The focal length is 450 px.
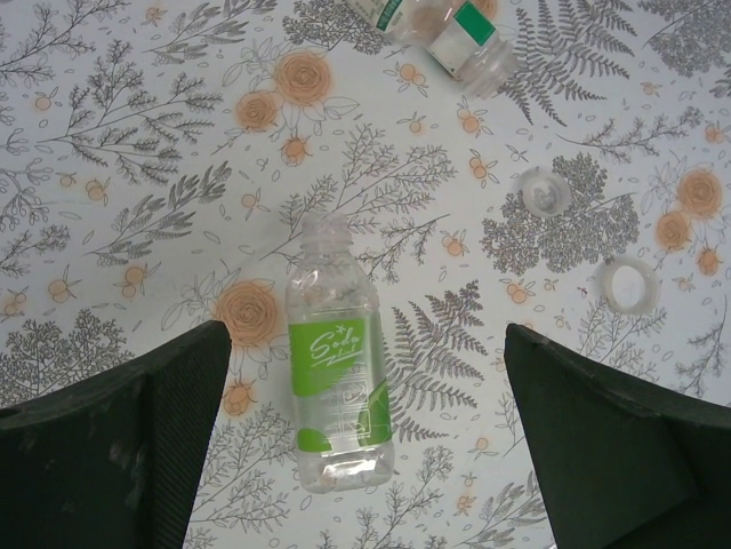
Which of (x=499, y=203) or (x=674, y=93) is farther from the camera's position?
(x=674, y=93)

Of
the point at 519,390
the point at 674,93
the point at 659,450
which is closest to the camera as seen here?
the point at 659,450

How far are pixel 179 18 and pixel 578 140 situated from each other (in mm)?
309

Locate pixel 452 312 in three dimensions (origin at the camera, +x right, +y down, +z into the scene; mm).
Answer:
(66, 27, 322)

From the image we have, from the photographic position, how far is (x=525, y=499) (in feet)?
1.045

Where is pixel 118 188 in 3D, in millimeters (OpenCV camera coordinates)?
(-163, -58, 298)

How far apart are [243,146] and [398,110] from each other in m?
0.115

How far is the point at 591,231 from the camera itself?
0.342 metres

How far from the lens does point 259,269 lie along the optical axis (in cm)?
30.6

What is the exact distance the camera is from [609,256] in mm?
343

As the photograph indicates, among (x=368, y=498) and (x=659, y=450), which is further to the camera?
(x=368, y=498)

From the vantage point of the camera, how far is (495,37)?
0.300 m

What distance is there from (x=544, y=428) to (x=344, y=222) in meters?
0.225

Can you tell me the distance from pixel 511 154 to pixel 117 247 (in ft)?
0.946

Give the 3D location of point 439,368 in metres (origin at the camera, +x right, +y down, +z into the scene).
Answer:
(0.055, 0.066, 0.318)

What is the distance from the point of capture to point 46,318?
0.936 feet

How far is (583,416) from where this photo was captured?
92mm

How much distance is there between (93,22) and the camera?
0.304 m

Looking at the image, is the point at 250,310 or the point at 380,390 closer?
the point at 380,390

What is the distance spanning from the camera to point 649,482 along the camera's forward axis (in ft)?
0.234

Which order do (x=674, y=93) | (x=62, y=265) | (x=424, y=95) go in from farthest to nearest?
(x=674, y=93) → (x=424, y=95) → (x=62, y=265)

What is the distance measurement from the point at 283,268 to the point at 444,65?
18.7 cm

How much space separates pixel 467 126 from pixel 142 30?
0.241 m
